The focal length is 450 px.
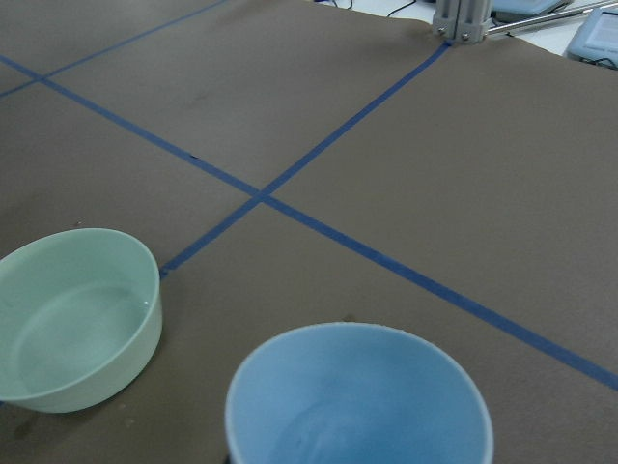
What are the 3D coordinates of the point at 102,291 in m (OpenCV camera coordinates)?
(-0.145, 0.043, 0.313)

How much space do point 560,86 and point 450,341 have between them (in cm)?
35.5

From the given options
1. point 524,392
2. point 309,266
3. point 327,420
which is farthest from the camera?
point 309,266

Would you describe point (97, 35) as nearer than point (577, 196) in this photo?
No

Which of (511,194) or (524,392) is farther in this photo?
(511,194)

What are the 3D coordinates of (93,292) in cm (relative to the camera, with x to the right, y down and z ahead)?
(-15.1, 4.3, 31.2)

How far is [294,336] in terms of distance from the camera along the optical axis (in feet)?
0.52

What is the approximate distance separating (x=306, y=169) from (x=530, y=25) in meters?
0.66

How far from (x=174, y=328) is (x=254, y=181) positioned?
0.16 meters

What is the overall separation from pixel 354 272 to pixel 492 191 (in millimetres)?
144

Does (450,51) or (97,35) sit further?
(97,35)

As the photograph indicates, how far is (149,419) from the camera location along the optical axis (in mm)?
255

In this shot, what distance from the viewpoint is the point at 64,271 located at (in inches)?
12.05

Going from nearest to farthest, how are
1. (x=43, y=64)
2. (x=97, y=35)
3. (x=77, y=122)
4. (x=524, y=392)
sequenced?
(x=524, y=392), (x=77, y=122), (x=43, y=64), (x=97, y=35)

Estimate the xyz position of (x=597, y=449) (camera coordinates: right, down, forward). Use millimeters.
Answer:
(150, 114, 230)

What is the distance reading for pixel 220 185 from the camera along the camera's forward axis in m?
0.40

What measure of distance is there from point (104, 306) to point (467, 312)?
24.4cm

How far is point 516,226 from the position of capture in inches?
13.50

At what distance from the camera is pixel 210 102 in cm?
50.3

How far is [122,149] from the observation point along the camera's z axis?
1.472 ft

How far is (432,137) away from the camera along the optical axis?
430 mm

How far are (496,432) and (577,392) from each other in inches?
2.17

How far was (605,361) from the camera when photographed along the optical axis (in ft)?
0.86
